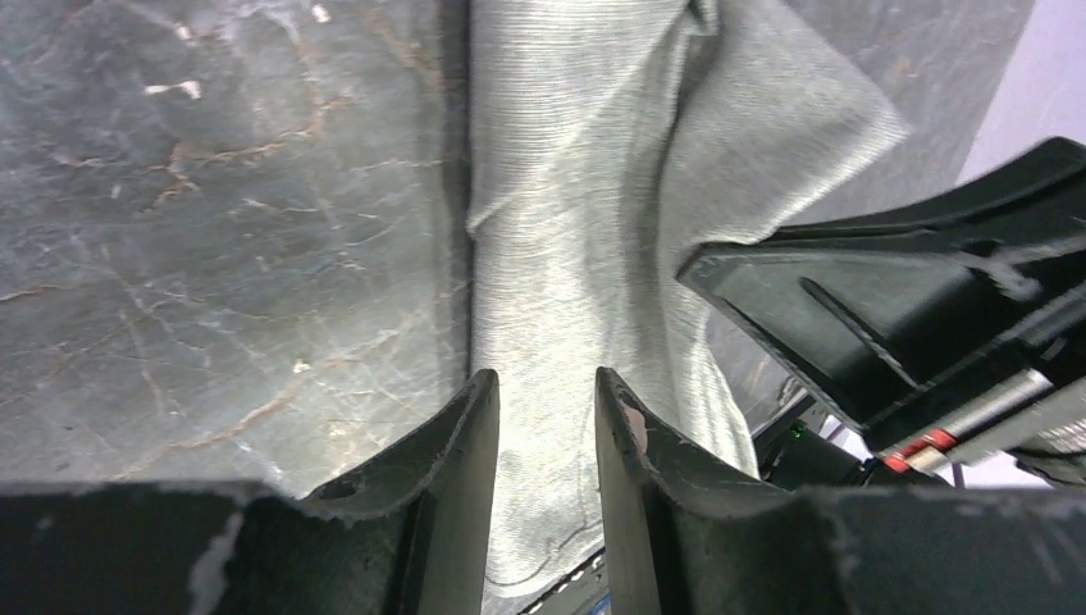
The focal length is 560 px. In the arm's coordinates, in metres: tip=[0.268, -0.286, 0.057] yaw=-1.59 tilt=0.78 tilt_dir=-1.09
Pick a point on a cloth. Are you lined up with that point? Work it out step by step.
Cloth: pixel (676, 115)
Spot straight below the gripper: (447, 309)
Offset right in the picture ≈ 0.086 m
Offset up in the picture ≈ 0.053 m
Picture right, in the arm's axes = (cos(yaw), sin(yaw)) = (cos(-1.59), sin(-1.59)) = (-0.019, -1.000)
Picture up, in the arm's axes = (-sin(yaw), cos(yaw)) = (1.000, -0.019)
Move = offset right × picture right + offset up × picture up = 0.086 × (-0.019, -1.000) + 0.053 × (1.000, -0.019) = (0.051, -0.087) m
Target = tip + move = (0.268, -0.286) + (0.051, -0.087) = (0.319, -0.373) m
Length of the move = √(0.051² + (-0.087)²) = 0.101 m
Lined up (within 0.02 m)? 0.101 ≥ 0.02, so no
